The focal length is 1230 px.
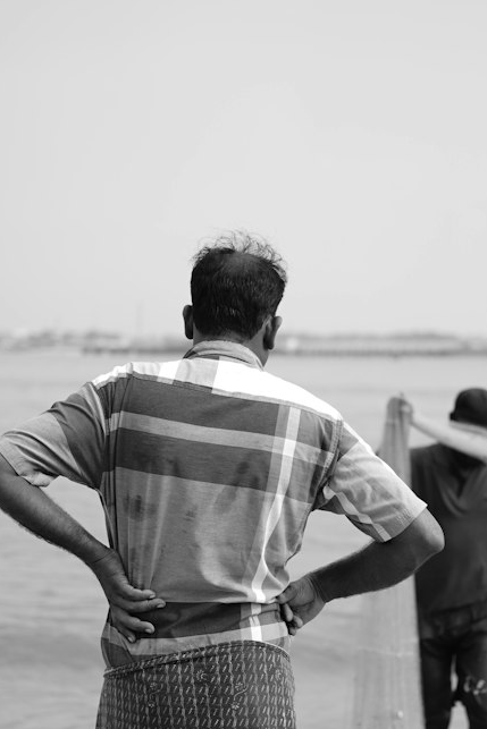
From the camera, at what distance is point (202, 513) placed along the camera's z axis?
2473 mm

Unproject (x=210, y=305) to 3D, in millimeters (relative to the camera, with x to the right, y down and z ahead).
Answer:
(-69, -123, 2666)

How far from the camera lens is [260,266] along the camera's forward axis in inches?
105

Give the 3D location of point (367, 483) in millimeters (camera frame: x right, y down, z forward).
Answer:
(260, 251, 2571)

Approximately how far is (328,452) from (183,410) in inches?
12.4

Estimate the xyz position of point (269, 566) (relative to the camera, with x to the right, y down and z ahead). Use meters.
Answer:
(0.05, 0.42, 2.53)

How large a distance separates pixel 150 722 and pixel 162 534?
0.39 m

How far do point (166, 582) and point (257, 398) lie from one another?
16.3 inches

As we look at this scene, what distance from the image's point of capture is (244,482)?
249 centimetres

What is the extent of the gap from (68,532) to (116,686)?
36 cm

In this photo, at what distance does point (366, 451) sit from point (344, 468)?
0.20 feet

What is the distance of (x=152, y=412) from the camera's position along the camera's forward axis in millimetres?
2512

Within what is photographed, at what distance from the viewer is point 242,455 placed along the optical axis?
2.49m

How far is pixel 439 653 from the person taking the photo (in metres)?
5.78

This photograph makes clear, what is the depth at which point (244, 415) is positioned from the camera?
251cm

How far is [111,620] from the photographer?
2.52 meters

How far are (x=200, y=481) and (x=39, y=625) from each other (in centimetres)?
1014

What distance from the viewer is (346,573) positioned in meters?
2.61
